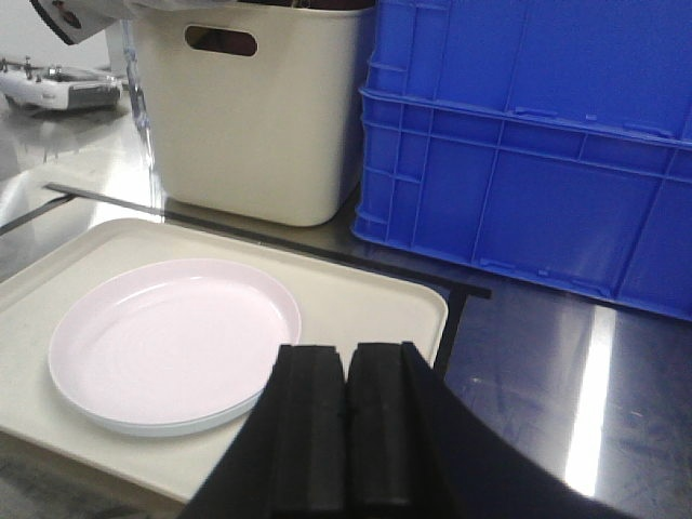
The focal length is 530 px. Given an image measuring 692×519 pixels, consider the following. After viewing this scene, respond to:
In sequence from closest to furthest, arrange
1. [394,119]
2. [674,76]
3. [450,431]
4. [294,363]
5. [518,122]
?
[450,431] → [294,363] → [674,76] → [518,122] → [394,119]

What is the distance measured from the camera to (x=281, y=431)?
86 millimetres

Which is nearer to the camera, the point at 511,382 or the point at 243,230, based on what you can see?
the point at 511,382

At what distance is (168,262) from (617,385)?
391mm

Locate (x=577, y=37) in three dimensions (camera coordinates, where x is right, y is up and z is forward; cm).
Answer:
(18.4, 16.1, 42.7)

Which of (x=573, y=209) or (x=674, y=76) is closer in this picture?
(x=674, y=76)

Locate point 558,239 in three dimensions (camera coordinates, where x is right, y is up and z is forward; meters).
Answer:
(0.202, 0.001, 0.511)

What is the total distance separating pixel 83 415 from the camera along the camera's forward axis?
366 mm

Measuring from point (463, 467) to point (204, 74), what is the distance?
0.526 metres

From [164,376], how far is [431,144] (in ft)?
1.023

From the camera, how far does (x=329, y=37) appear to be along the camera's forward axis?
0.490m

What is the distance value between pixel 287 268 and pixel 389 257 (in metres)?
0.110

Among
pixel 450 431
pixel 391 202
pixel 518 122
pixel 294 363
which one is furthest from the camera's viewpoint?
pixel 391 202

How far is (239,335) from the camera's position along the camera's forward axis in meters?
0.435

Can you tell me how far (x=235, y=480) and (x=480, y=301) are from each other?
0.457 m

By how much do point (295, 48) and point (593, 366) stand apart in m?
0.379

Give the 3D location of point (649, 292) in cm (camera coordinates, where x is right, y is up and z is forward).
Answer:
(28.2, -4.9, 50.2)

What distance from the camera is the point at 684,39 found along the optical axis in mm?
403

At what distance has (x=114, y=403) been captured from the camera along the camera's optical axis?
1.205 ft

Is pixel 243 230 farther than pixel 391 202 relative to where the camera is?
Yes

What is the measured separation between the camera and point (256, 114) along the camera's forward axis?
542 mm

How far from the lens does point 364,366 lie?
0.350ft

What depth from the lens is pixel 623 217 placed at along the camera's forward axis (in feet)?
1.571
